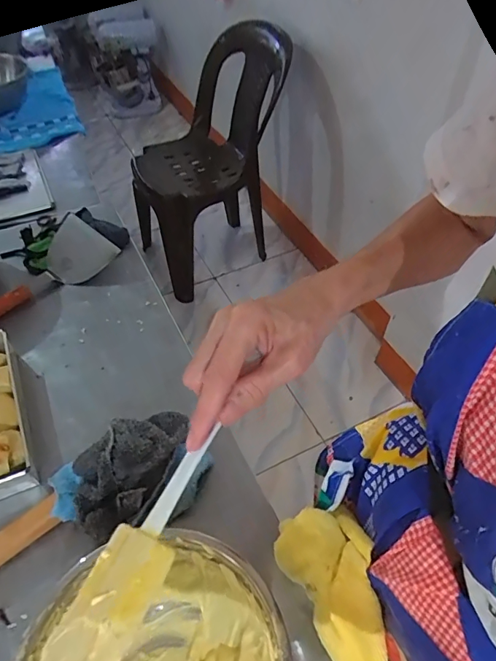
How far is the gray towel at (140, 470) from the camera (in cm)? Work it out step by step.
Edges: (63, 521), (183, 414)
Physical size ≈ 17.1 cm
Apparent size = √((183 - 63)² + (521 - 414)²) = 161 px
Focal length ≈ 460 px
Depth = focal length × physical size / apparent size = 460 × 17.1 / 161 = 48.9 cm
